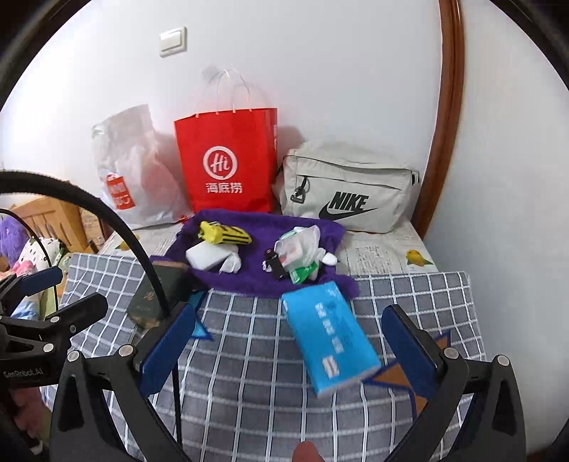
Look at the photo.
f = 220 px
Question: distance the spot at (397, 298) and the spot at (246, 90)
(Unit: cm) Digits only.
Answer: 61.4

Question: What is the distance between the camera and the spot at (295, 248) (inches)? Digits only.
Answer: 16.4

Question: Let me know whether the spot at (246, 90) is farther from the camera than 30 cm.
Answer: Yes

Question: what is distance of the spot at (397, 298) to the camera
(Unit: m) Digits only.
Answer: 0.366

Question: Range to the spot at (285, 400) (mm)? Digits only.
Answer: 241

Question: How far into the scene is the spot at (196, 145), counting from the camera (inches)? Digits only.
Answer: 17.7

